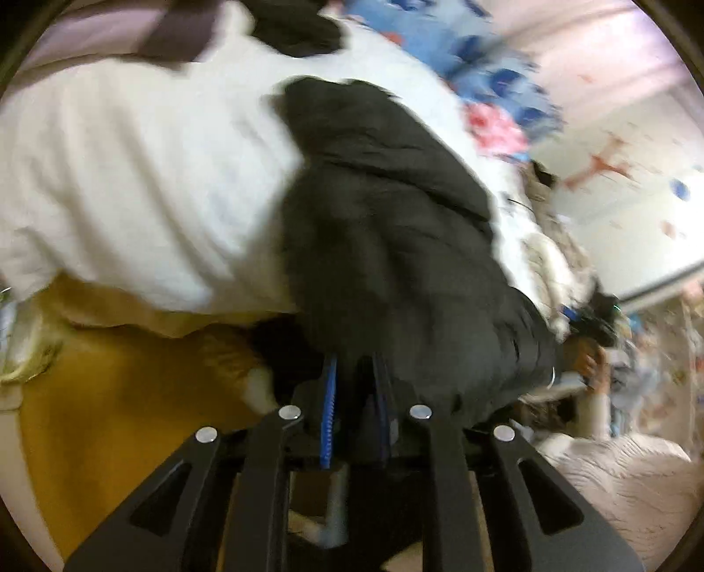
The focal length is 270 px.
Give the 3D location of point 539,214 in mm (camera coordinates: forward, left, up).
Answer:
(1030, -892, 384)

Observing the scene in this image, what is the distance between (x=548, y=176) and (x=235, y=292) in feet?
6.937

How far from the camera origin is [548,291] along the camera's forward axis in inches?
28.98

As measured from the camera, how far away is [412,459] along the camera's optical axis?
68mm

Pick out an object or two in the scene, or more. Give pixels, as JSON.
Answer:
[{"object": "mustard-yellow sheet", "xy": [101, 405]}, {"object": "black puffer jacket", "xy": [396, 229]}, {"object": "blue patterned blanket", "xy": [497, 75]}]

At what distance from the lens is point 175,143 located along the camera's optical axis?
201 mm

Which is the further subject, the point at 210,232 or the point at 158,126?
the point at 210,232

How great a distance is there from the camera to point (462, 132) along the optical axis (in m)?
0.915

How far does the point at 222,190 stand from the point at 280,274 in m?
0.119

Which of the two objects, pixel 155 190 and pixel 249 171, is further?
pixel 249 171

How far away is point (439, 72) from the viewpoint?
96.6cm

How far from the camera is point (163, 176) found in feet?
0.651

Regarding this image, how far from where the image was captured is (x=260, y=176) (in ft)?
0.931

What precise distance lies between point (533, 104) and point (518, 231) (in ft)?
3.151

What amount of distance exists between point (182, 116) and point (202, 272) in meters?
0.183

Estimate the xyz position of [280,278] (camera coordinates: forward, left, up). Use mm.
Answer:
(312, 85, 20)

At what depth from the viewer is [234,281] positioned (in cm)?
30.1

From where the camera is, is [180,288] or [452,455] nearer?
[452,455]
